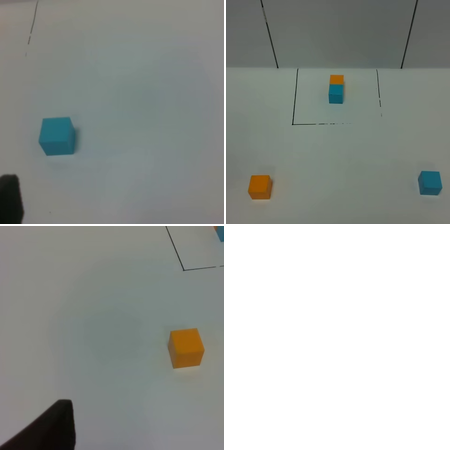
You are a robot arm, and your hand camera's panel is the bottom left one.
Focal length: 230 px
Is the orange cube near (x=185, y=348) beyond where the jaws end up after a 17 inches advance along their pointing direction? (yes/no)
no

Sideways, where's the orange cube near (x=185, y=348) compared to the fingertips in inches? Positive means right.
+2.0

